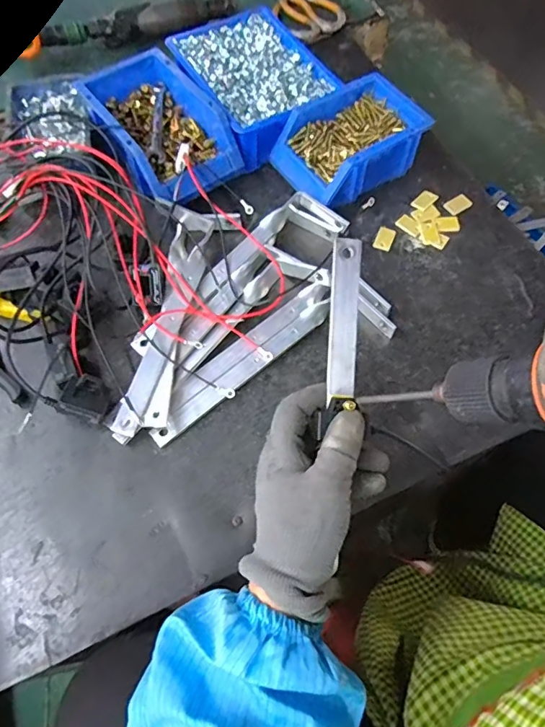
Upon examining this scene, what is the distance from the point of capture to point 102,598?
38.6 cm

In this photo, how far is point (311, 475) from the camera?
0.307 m

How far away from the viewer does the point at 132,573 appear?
397mm

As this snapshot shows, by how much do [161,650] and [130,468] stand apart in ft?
0.547

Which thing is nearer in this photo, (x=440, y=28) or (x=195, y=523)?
(x=195, y=523)

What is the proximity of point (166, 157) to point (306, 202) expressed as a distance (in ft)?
0.557

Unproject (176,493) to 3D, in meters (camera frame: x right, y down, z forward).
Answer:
(-0.083, 0.114, 0.423)

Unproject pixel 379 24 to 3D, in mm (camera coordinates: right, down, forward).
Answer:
(162, -512, 731)

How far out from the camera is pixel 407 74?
1699mm

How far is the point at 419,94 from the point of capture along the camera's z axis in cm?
171.7

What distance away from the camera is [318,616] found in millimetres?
299

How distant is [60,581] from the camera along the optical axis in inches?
15.33

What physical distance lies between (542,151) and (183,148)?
5.507 feet

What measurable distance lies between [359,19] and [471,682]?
832 millimetres

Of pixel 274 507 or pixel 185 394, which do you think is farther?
pixel 185 394

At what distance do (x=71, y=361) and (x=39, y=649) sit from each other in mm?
232

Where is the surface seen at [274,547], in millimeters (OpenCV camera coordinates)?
(1, 114, 300)

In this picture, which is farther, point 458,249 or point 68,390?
point 458,249

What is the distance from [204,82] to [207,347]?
1.079 ft

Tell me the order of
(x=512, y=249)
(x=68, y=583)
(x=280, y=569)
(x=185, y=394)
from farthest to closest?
(x=512, y=249) > (x=185, y=394) > (x=68, y=583) > (x=280, y=569)

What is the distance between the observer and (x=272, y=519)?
1.008 ft

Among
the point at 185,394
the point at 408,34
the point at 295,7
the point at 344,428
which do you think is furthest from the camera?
the point at 408,34

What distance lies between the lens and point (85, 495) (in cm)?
42.1
